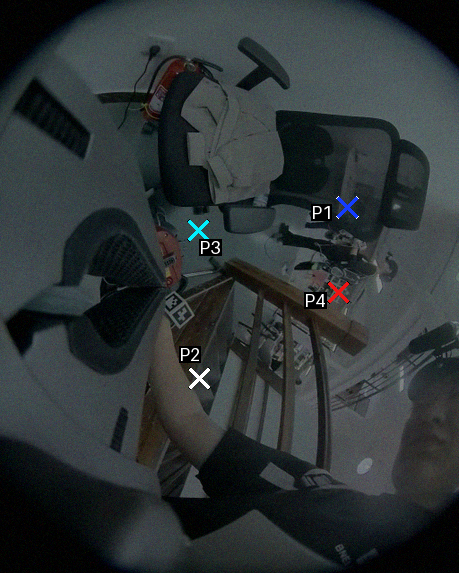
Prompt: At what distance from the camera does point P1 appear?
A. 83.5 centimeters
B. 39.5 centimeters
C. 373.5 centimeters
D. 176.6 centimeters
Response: B

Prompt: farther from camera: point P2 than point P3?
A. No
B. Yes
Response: A

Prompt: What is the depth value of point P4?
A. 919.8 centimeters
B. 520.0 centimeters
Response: B

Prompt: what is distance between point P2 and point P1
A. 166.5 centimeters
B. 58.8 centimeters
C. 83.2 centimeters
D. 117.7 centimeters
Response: D

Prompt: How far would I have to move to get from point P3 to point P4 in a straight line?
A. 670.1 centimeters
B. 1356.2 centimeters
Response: A

